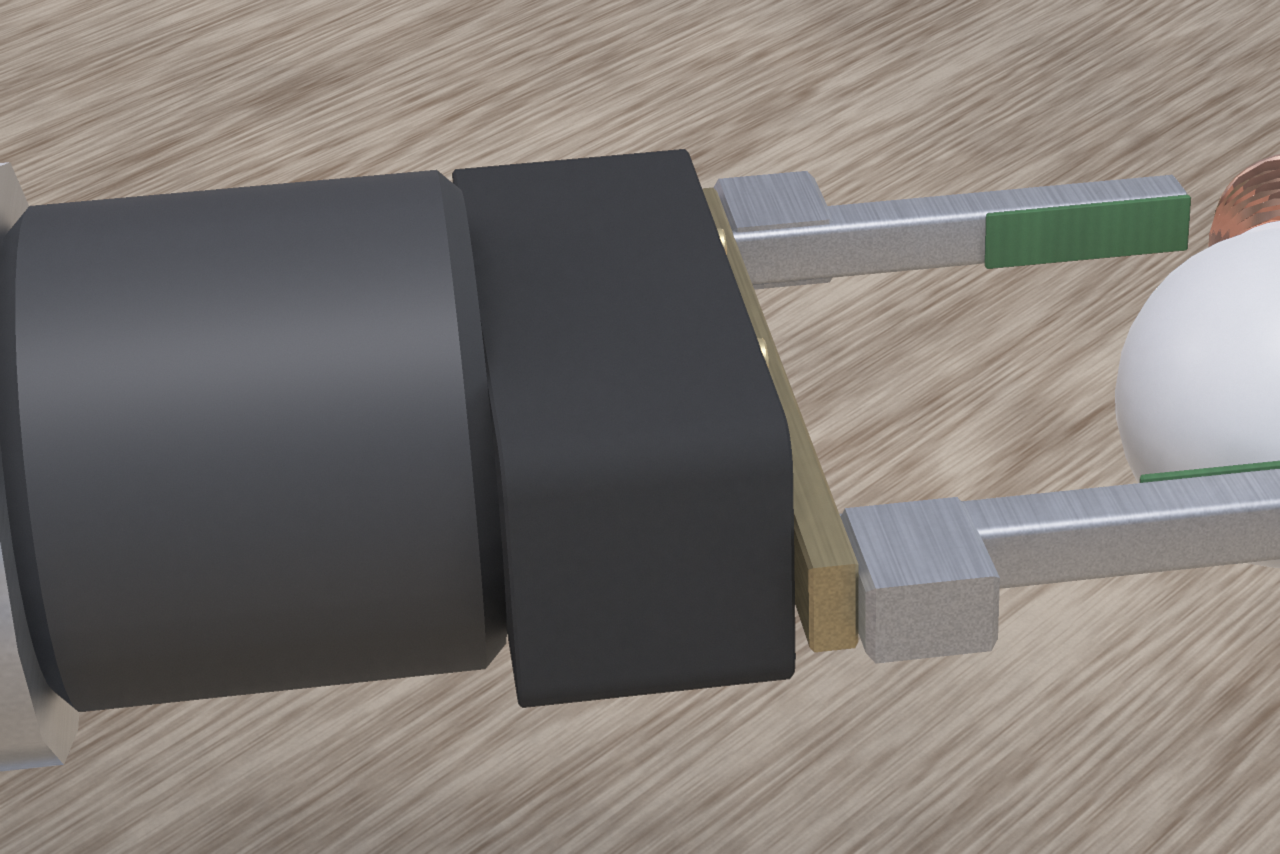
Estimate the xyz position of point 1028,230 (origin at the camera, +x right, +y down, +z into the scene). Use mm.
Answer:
(59, -30, 398)

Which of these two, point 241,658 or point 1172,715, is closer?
point 241,658

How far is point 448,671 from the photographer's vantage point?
1.145 feet

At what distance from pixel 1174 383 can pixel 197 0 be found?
0.52 metres

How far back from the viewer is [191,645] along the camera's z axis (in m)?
0.33

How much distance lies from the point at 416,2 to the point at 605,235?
18.21 inches

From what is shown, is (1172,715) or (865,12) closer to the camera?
(1172,715)

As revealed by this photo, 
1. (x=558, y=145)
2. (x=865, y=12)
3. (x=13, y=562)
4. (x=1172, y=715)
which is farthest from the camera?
(x=865, y=12)

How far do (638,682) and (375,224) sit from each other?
2.63 inches

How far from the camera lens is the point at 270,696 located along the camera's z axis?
21.39 inches

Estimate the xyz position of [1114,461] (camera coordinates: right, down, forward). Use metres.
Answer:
(0.112, 0.008, 0.622)

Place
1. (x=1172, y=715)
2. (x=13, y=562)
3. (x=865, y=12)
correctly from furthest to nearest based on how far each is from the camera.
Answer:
1. (x=865, y=12)
2. (x=1172, y=715)
3. (x=13, y=562)

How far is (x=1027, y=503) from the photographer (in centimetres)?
32.3

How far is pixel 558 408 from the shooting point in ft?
1.05

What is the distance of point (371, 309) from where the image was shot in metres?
0.33

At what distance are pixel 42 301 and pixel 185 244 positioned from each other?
0.02 m

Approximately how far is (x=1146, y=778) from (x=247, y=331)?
271 mm

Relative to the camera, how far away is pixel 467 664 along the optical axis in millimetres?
346

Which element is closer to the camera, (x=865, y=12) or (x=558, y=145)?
(x=558, y=145)

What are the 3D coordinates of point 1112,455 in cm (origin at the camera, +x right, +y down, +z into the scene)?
(11.2, 0.7, 62.4)

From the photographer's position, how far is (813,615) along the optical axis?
0.31 metres

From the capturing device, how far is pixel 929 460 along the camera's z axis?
0.62 metres
